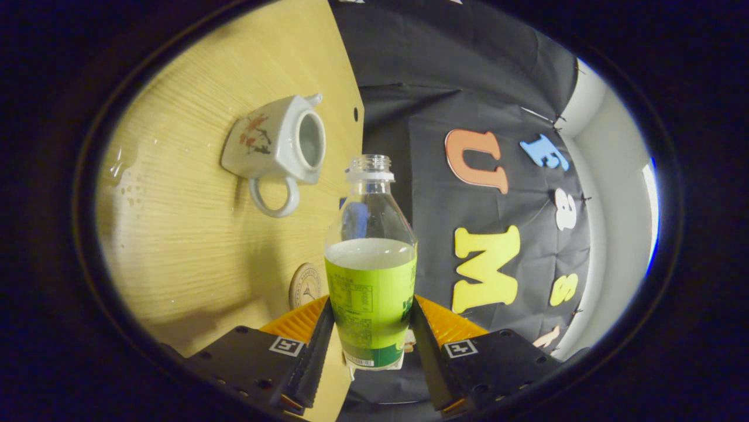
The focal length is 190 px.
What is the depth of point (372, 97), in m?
0.808
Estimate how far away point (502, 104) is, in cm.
82.9
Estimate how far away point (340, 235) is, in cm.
10.7
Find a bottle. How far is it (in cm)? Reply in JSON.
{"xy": [370, 241], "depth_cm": 10.2}
